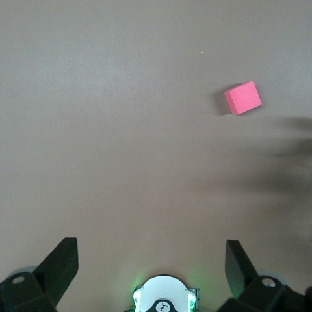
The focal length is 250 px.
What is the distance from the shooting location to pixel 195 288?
75.4cm

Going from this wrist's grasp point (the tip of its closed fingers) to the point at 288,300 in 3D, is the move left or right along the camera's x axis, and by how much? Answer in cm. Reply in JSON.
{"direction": "right", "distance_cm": 5.5}

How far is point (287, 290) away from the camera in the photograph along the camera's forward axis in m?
0.102

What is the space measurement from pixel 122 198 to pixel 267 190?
40.2 cm

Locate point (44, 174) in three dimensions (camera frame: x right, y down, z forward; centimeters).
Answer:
(-31.3, 5.4, 71.6)

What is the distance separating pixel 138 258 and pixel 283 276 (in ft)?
1.424

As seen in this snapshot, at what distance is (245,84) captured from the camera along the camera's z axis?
0.569m

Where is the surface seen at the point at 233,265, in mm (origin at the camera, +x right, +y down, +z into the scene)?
(41, 58, 130)

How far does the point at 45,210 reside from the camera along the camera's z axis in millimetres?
738

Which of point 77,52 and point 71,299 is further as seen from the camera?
point 71,299

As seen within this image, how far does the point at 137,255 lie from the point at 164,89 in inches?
18.86

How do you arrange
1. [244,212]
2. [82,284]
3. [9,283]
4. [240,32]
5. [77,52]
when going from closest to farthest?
[9,283], [240,32], [77,52], [244,212], [82,284]

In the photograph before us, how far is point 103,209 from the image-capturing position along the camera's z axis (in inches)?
28.49

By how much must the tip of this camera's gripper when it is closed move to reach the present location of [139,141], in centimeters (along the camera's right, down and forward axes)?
(-3.9, -10.3, 51.2)

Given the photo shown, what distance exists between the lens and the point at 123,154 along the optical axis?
2.252 feet

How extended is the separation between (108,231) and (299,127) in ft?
1.965

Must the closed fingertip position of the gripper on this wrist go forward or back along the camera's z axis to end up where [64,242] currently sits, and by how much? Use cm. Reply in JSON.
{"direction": "back", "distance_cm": 2.1}

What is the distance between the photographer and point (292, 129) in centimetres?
63.7

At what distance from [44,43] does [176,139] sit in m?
0.414

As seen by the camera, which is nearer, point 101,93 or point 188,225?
point 101,93

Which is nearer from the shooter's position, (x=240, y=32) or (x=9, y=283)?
(x=9, y=283)

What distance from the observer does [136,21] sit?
616 millimetres

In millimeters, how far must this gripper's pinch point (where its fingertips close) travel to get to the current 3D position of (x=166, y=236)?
589

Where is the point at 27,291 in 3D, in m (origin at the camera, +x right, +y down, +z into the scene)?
(-0.050, 0.052, 0.099)

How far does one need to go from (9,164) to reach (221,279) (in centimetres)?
69.8

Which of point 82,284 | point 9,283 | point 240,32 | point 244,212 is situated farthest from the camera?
point 82,284

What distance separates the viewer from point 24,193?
0.732 meters
